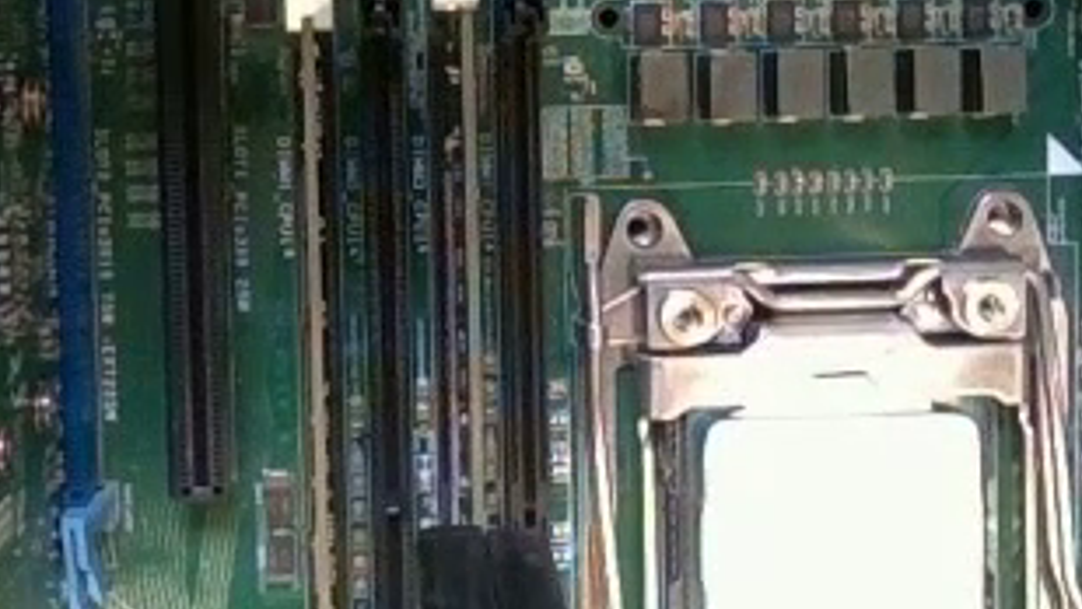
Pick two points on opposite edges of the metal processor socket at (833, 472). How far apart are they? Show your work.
True size ≈ 6.6 cm
Edges: (644, 478), (1067, 466)
Apparent size = √((1067 − 644)² + (478 − 466)²) = 423 px
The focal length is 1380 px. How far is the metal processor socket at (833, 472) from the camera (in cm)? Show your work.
Distance = focal length × true size ÷ apparent size = 1380 × 6.6 ÷ 423 = 21.5 cm
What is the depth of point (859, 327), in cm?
20.7
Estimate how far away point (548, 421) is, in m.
0.21
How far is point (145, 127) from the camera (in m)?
0.21
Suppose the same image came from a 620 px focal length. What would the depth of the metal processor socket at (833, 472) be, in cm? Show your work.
Distance = focal length × true size ÷ apparent size = 620 × 6.6 ÷ 423 = 9.7 cm
